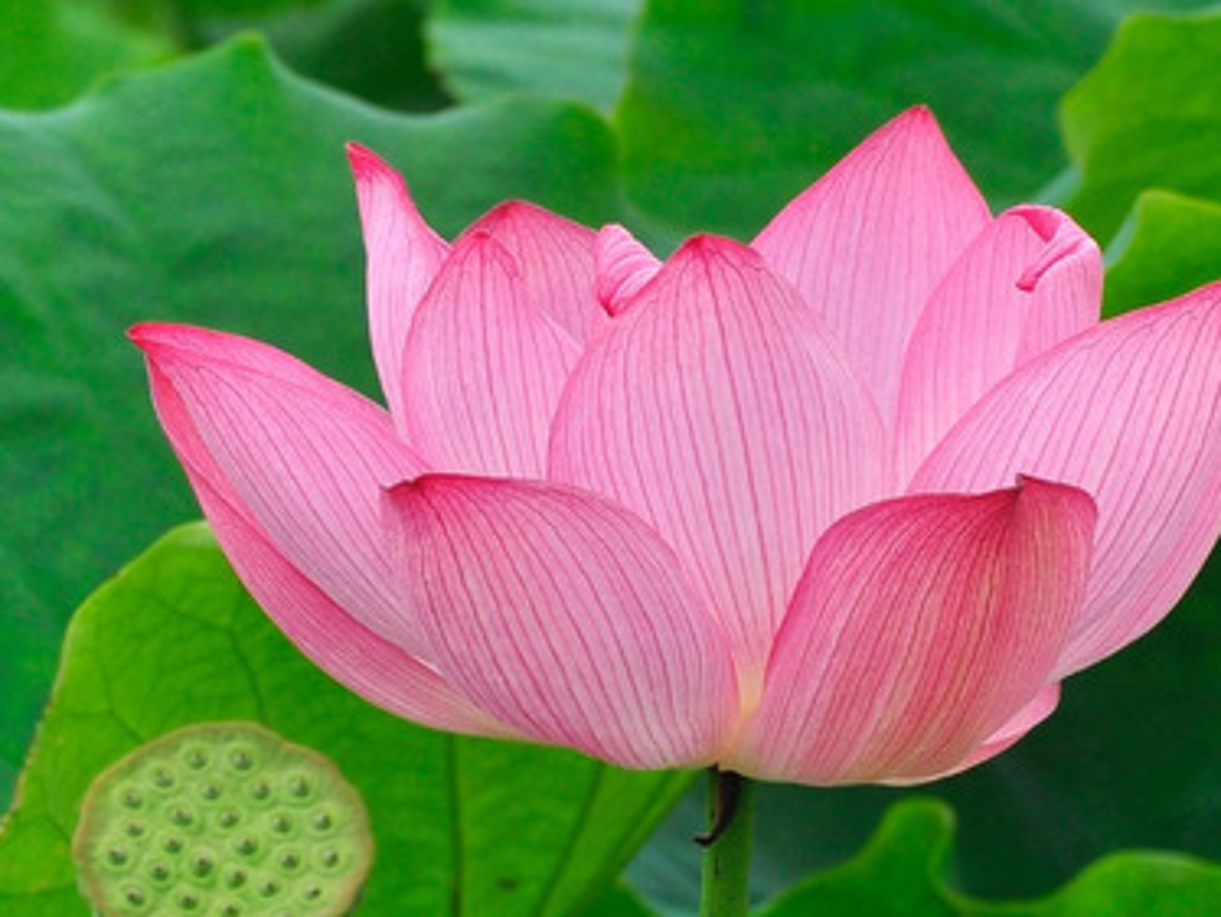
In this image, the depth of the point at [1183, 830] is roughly 1.434 metres.
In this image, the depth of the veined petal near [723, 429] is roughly 0.889 metres.
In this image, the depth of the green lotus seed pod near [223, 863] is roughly 1.019 metres.
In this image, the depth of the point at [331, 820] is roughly 1.031 metres.
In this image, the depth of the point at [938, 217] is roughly 1.013 metres.
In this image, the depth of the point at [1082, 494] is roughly 0.872 metres.
